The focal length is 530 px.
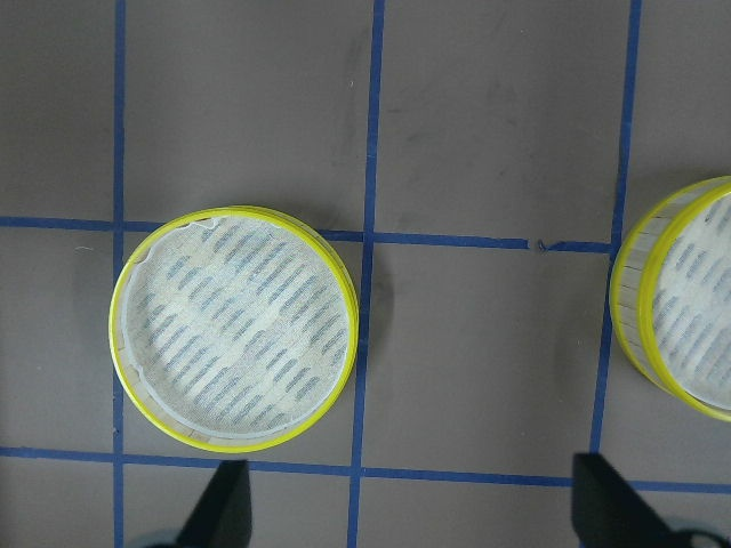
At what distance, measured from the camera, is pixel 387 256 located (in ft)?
1.685

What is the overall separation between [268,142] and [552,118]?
0.269 meters

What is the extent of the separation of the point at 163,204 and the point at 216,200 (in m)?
0.052

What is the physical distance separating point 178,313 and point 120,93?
8.61 inches

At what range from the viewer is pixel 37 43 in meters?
0.498

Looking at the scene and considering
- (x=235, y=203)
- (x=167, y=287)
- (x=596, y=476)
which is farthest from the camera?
(x=235, y=203)

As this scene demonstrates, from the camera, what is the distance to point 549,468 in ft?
1.757

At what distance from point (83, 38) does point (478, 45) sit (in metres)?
0.371

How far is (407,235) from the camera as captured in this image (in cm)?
51.1

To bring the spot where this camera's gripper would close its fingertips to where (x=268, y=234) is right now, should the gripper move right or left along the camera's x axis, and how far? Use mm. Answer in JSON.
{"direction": "left", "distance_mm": 104}

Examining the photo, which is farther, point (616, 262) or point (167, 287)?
point (616, 262)

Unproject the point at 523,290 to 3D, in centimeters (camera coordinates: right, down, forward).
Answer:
(14.8, 2.0, 51.7)

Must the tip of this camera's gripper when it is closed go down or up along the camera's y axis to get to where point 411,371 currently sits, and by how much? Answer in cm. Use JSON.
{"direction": "down", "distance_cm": 4.1}

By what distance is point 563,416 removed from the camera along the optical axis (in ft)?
1.738

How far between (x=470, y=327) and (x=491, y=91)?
0.226 m

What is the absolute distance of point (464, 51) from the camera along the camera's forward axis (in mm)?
492

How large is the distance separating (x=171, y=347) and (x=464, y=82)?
1.196ft

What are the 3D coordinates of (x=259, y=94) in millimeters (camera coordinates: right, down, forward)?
(-106, -167, 499)

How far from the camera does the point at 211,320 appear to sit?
48.9cm

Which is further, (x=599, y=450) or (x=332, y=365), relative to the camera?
(x=599, y=450)

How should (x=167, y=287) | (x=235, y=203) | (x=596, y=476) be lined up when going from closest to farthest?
(x=596, y=476), (x=167, y=287), (x=235, y=203)

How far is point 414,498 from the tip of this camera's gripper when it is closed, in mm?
420

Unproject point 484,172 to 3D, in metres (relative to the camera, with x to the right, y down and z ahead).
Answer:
(0.107, -0.093, 0.504)

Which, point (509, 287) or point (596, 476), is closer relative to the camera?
point (596, 476)

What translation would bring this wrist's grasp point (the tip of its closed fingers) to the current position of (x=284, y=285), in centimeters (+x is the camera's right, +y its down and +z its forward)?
(-9.1, -4.6, 32.7)

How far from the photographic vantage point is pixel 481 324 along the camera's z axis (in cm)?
52.0

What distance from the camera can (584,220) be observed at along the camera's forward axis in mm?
509
